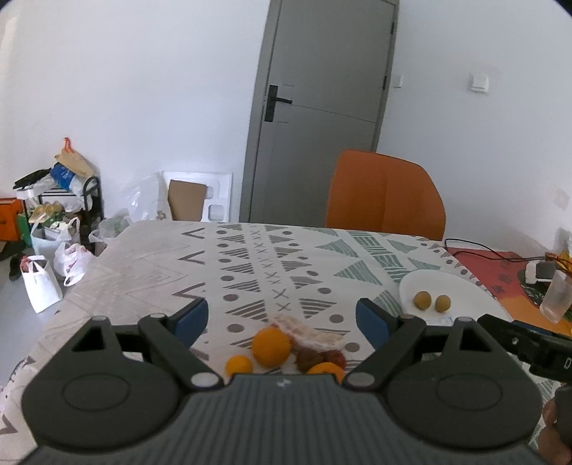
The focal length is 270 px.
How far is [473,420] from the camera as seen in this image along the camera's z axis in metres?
0.036

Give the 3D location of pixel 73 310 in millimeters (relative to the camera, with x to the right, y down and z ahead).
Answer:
(-251, 86, 236)

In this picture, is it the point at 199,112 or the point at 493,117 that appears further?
the point at 199,112

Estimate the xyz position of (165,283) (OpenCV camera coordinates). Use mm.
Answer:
(-154, 59, 322)

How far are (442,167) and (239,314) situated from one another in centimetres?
124.9

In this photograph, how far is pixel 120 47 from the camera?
1096 millimetres

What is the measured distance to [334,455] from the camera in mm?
36

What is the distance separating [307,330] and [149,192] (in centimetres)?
143.0

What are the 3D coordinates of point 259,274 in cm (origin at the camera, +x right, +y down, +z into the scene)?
(-3.4, 5.1, 37.2)

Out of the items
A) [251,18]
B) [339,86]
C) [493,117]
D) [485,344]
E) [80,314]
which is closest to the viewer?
[485,344]

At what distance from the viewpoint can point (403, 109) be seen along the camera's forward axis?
1393mm

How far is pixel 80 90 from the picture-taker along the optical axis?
1.145 meters

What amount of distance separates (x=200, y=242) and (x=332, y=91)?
1490mm

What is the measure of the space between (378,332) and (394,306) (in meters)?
0.272

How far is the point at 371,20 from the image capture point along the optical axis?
128.1 centimetres

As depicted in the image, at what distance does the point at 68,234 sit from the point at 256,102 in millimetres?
1346

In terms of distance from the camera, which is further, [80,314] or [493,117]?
[493,117]

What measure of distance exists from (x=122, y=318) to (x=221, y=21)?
1679 mm

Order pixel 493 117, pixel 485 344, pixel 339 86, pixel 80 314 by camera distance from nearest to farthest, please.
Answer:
pixel 485 344 < pixel 80 314 < pixel 493 117 < pixel 339 86

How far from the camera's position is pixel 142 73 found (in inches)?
48.11

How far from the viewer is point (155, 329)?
82 mm

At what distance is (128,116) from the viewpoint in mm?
1324
